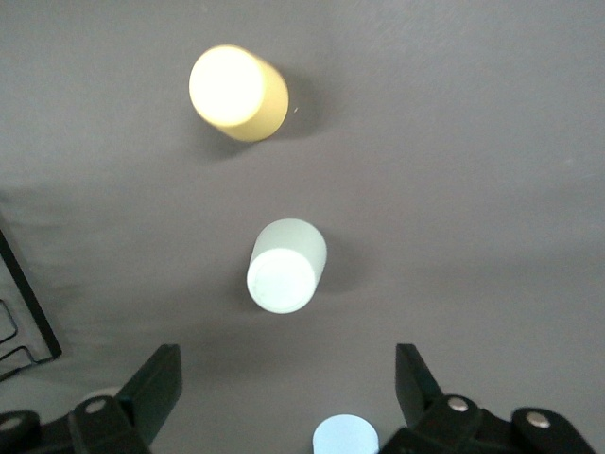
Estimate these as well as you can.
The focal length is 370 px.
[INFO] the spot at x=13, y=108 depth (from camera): 14.0 in
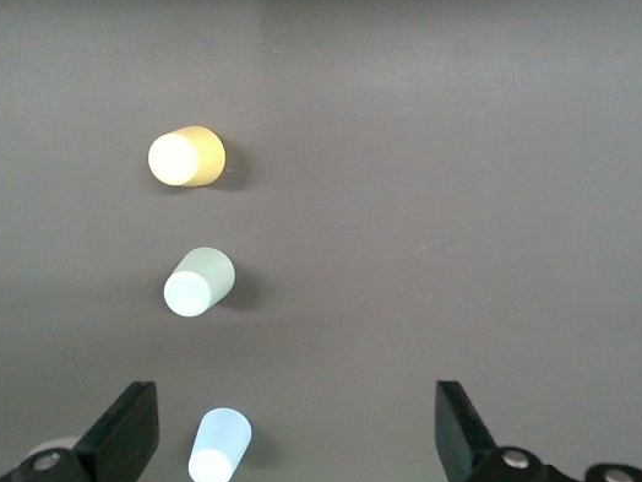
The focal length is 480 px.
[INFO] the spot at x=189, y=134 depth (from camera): 21.6 in
